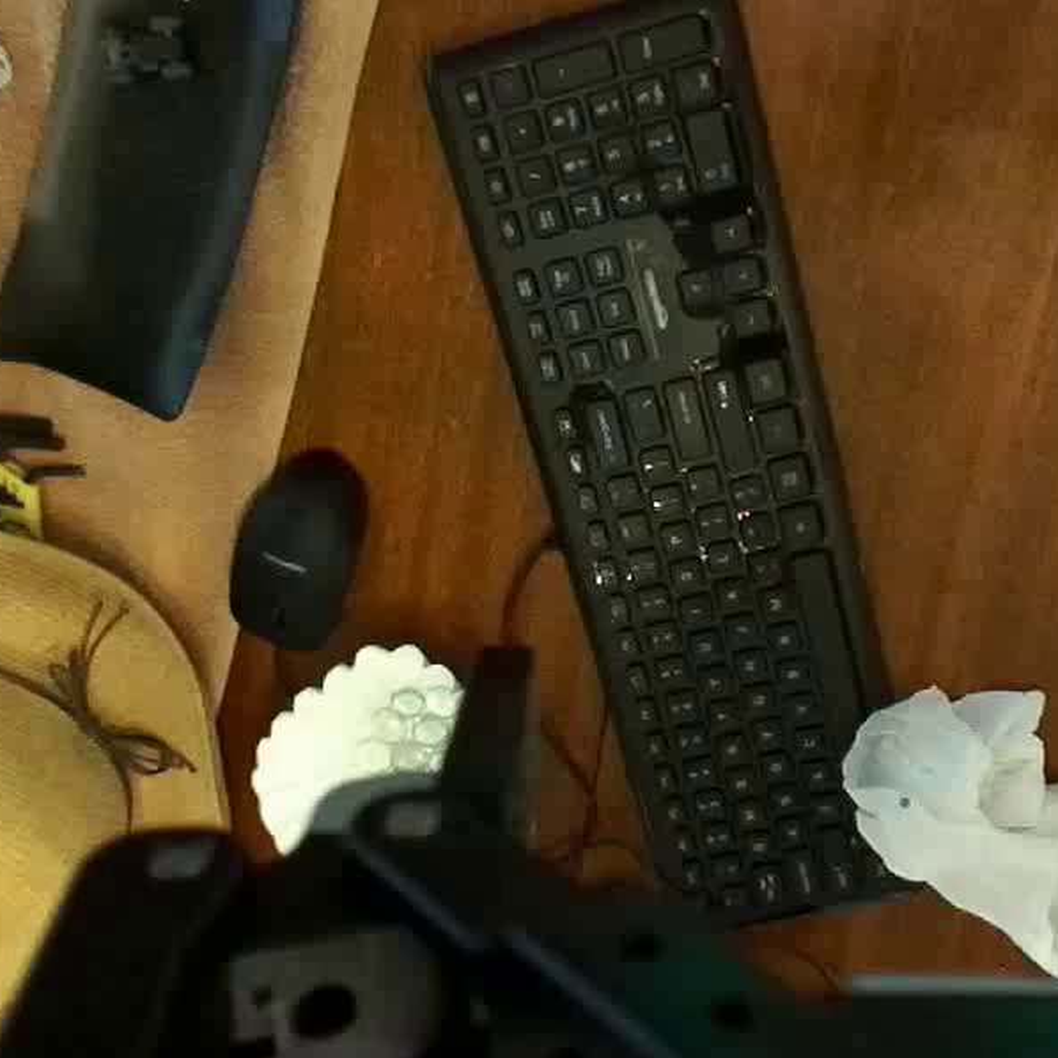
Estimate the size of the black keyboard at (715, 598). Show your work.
Physical size ≈ 44.3 cm
Edges: (575, 16), (791, 914)
Apparent size = sqrt((791 - 575)^2 + (914 - 16)^2) = 924 px
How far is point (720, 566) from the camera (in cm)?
61.4
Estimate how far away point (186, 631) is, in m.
0.70
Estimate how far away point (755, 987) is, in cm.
8.8
